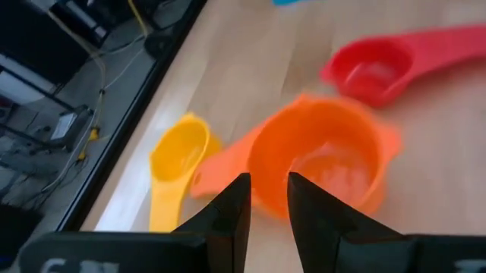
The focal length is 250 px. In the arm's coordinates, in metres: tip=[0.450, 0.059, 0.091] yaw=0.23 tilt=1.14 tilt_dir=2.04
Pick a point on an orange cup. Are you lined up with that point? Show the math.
Orange cup: at (319, 164)
Where the gripper would land, going straight down: (318, 243)
Gap right in the picture ≈ 0.014 m
Gap up in the picture ≈ 0.053 m
Picture right, in the arm's axes = (cos(yaw), sin(yaw)) = (cos(0.23), sin(0.23)) = (0.974, 0.228)
Picture up, in the arm's axes = (-sin(yaw), cos(yaw)) = (-0.228, 0.974)
Move = gap right × picture right + gap up × picture up = 0.014 × (0.974, 0.228) + 0.053 × (-0.228, 0.974) = (0.002, 0.055) m
Target = tip + move = (0.450, 0.059) + (0.002, 0.055) = (0.452, 0.114) m
Length of the move = √(0.002² + 0.055²) = 0.055 m
Lined up (within 0.02 m)? 0.055 ≥ 0.02, so no
